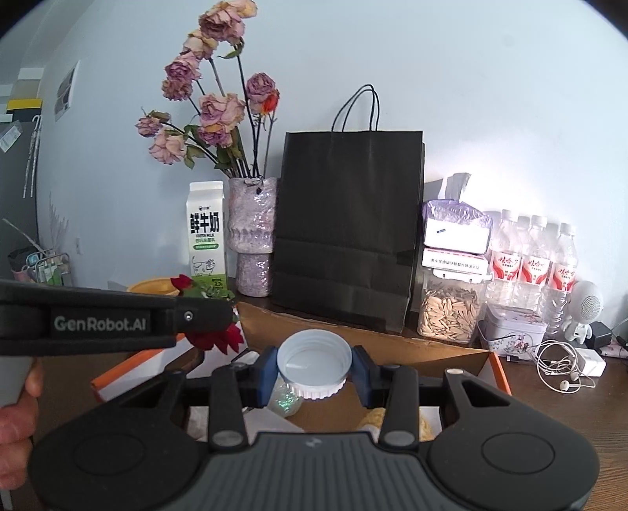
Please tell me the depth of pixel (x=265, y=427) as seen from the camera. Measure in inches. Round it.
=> 8 inches.
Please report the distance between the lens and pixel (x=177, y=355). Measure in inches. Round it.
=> 11 inches.
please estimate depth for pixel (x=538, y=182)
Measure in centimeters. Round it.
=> 41 centimeters.
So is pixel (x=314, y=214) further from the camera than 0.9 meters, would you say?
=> No.
